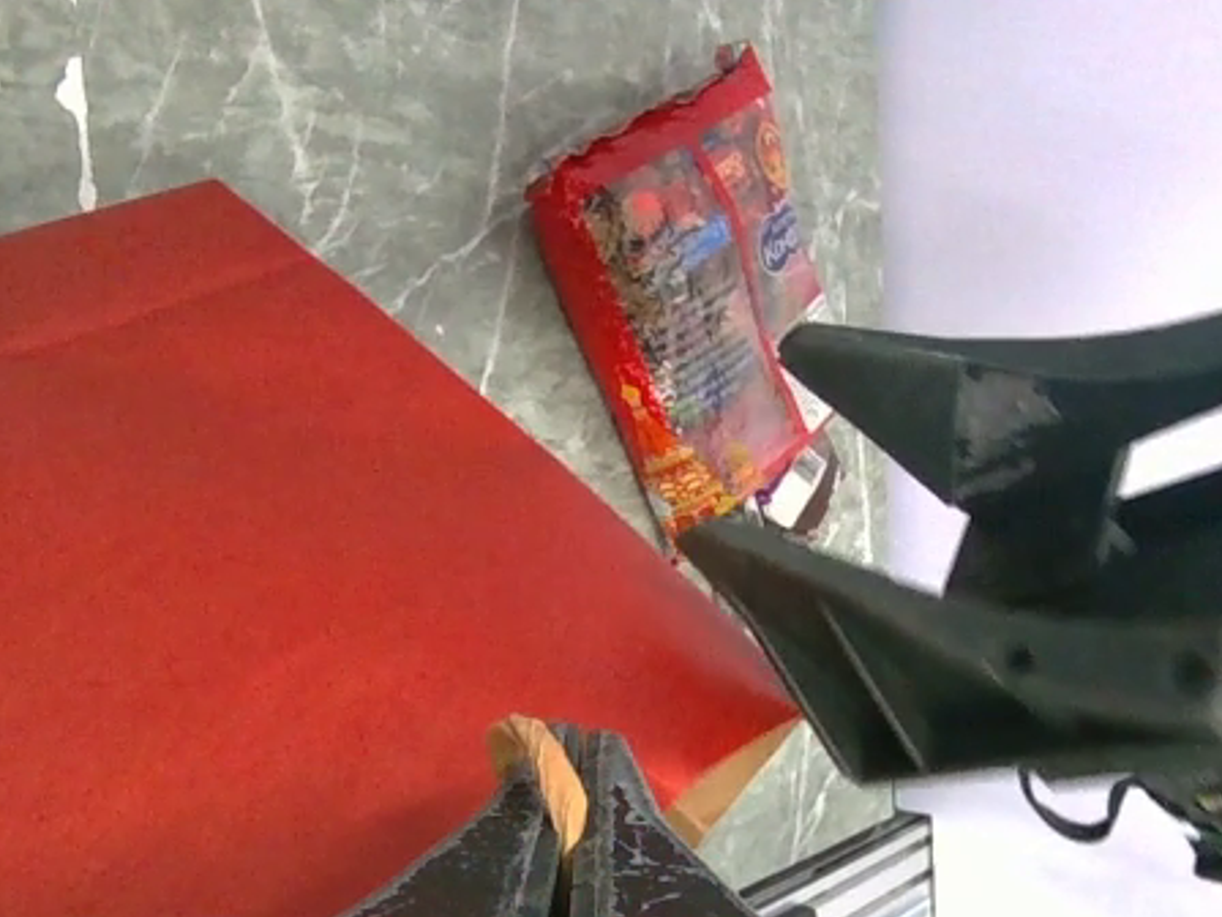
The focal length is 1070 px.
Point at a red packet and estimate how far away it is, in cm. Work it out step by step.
Location: (666, 225)
Edges: (633, 120), (785, 464)
Size in the image = √((785 - 633)² + (464 - 120)²) = 376 px
Actual size ≈ 20.6 cm
Depth = focal length · actual size / size in the image = 1070 · 20.6 / 376 = 58.6 cm
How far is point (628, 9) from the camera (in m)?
0.607
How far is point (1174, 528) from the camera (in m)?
0.262
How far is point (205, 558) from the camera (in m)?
0.250
